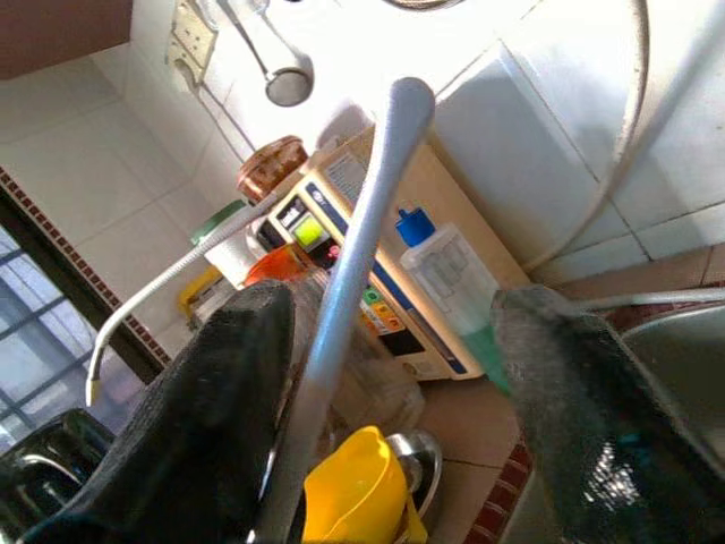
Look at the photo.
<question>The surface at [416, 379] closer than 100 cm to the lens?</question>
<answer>Yes.</answer>
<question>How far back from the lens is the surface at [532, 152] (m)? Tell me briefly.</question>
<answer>The distance from the camera to the surface at [532, 152] is 0.486 m.</answer>
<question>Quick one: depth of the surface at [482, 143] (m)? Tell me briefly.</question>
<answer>The estimated depth of the surface at [482, 143] from the camera is 0.519 m.</answer>
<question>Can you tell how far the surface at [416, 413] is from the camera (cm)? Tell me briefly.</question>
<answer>The estimated depth of the surface at [416, 413] from the camera is 51.8 cm.</answer>
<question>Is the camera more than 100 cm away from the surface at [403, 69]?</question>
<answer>No.</answer>
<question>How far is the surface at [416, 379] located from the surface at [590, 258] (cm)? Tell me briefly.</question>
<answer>The distance of the surface at [416, 379] from the surface at [590, 258] is about 24.4 cm.</answer>
